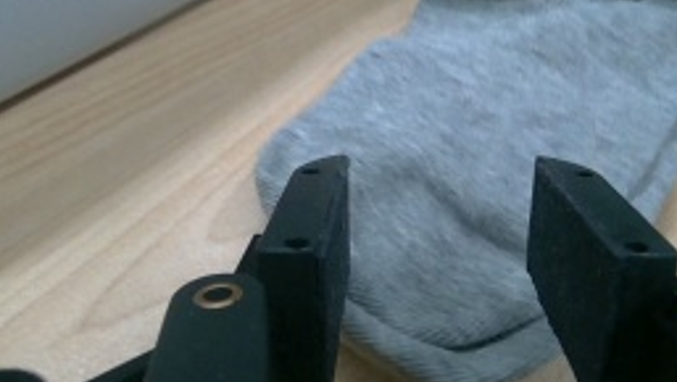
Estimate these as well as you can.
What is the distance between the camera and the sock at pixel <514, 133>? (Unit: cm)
Approximately 12.6cm.

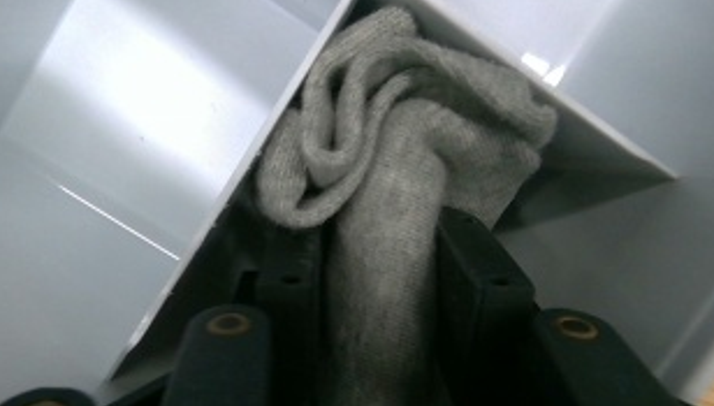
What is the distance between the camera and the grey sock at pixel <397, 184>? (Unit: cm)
Approximately 8.0cm.

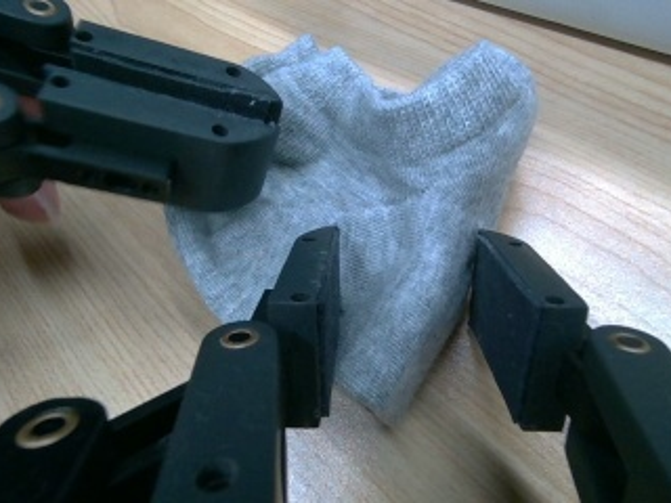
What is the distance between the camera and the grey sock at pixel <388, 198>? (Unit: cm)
Approximately 9.8cm.

